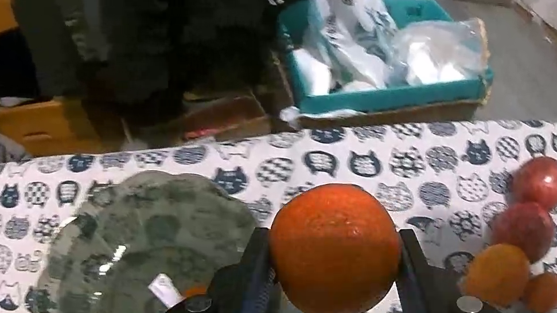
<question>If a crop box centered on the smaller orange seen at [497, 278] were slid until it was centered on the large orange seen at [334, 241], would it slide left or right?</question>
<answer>Left</answer>
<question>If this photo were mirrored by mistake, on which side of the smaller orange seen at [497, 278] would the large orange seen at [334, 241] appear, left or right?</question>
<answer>Right</answer>
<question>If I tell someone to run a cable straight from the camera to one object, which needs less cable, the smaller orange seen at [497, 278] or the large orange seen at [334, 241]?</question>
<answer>The large orange</answer>
